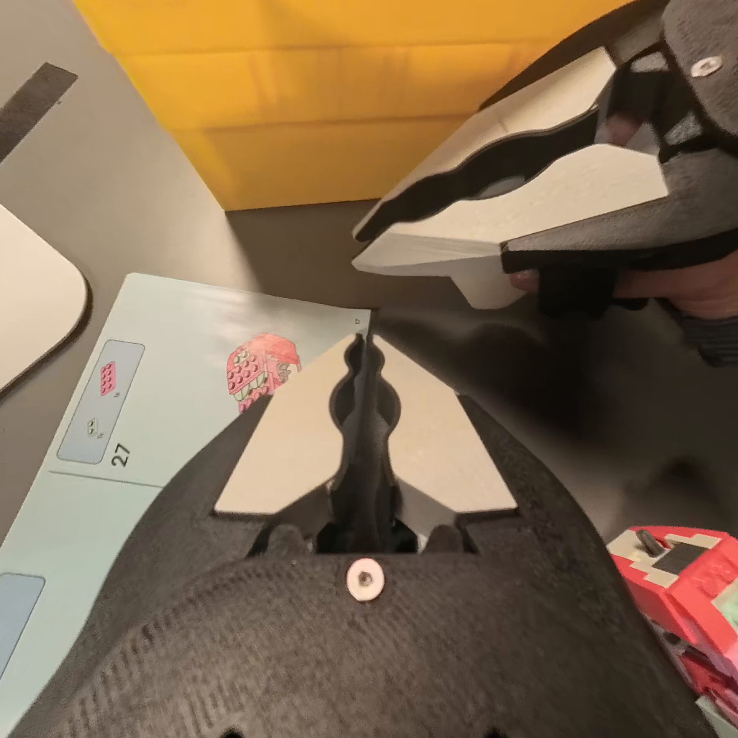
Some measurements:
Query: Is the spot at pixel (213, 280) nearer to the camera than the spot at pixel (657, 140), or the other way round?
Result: spot at pixel (657, 140)
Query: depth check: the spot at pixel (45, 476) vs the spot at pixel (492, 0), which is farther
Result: spot at pixel (45, 476)
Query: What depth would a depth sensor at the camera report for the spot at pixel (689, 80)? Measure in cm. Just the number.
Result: 8.2
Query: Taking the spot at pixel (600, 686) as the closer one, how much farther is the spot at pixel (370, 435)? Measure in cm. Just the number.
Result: 10.3
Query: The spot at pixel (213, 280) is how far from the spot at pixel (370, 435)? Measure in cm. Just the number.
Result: 11.3
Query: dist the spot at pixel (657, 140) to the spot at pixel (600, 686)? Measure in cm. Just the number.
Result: 14.5
